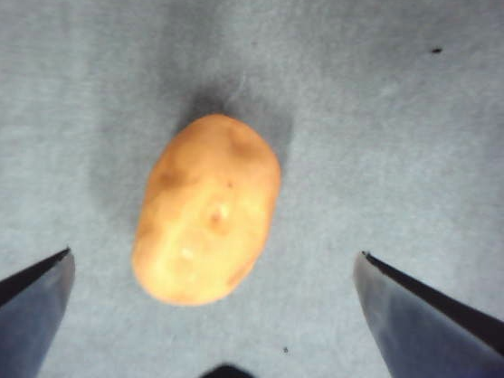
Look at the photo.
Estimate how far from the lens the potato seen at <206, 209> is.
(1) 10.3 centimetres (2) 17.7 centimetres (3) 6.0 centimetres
(2) 17.7 centimetres
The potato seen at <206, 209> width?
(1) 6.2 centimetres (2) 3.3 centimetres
(1) 6.2 centimetres
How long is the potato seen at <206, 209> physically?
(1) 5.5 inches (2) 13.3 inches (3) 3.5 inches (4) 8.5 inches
(3) 3.5 inches
